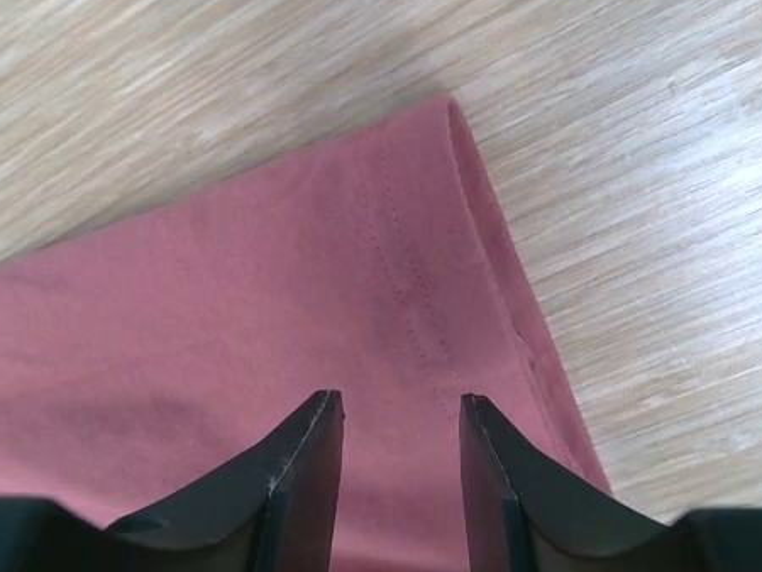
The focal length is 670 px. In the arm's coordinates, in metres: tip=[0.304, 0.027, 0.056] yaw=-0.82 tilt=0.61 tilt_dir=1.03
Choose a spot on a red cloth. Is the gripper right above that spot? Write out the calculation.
Red cloth: pixel (99, 371)
Going straight down, the gripper lands at: (422, 359)
Offset right in the image ≈ -0.099 m
Offset up in the image ≈ -0.010 m
Image right, in the arm's axes = (cos(yaw), sin(yaw)) = (cos(-0.82), sin(-0.82)) = (0.682, -0.731)
Image up, in the arm's axes = (-sin(yaw), cos(yaw)) = (0.731, 0.682)
Move = offset right × image right + offset up × image up = -0.099 × (0.682, -0.731) + (-0.010) × (0.731, 0.682) = (-0.075, 0.066) m
Target = tip + move = (0.304, 0.027) + (-0.075, 0.066) = (0.229, 0.093) m
Distance to move = √((-0.075)² + 0.066²) = 0.100 m
Lined up (within 0.02 m)? 0.100 ≥ 0.02, so no
